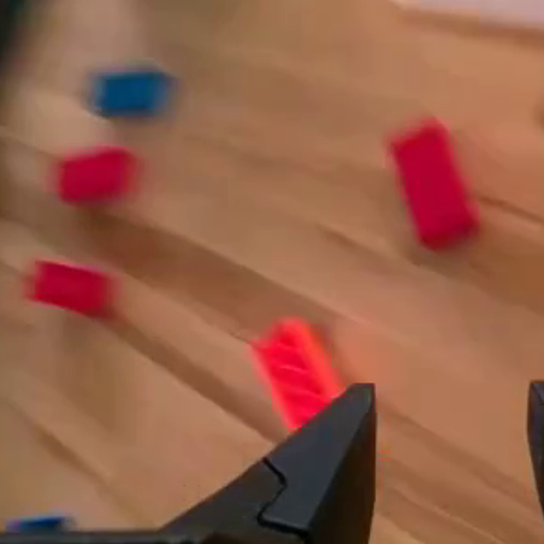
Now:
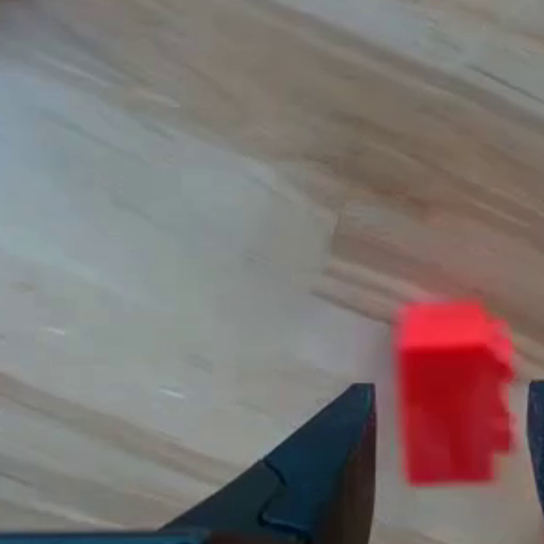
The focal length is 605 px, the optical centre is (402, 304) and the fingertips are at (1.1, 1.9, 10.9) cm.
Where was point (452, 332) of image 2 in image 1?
out of view
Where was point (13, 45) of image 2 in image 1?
[457, 272]
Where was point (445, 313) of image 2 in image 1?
out of view
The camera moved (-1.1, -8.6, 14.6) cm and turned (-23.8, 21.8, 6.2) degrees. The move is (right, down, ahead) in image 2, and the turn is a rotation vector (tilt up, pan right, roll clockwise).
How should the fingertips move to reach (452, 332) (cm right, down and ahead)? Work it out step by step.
Match in image 1: out of view, so can't triangulate
Estimated depth ≈ 12.1 cm
Right of the camera = (x - centre x) * depth / focal length = (452 - 402) * 12.1 / 605 = 1.0 cm
Down from the camera = (y - centre y) * depth / focal length = (332 - 304) * 12.1 / 605 = 0.6 cm
From the fingertips = (right, down, depth) - fingertips = (1.0, 0.6, 12.1) - (1.1, 1.9, 10.9) = (-0.1, -1.3, 1.2) cm
Between the fingers? no
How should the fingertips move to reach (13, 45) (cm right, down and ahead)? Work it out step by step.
Match in image 1: (457, 272)
Lens distortion: small
With the camera's turn undone = (457, 272) rotated by (23.8, -21.8, -6.2) degrees = (190, -6)
Disparity in x = 190 - 13 = 177 px
Pixels from centre = 190 - 402 = -212 px
Depth = (focal length * move right - pixels from centre * move ahead) / disparity = (605 * (-1.1) - (-212) * 14.6) / 177 = (-665.5 - (-3095.2)) / 177 = 2429.7 / 177 = 13.7 cm
Right of the camera = (x - centre x) * depth / focal length = (13 - 402) * 13.7 / 605 = -8.8 cm
Down from the camera = (y - centre y) * depth / focal length = (45 - 304) * 13.7 / 605 = -5.9 cm
From the fingertips = (right, down, depth) - fingertips = (-8.8, -5.9, 13.7) - (1.1, 1.9, 10.9) = (-9.9, -7.8, 2.8) cm
Between the fingers? no
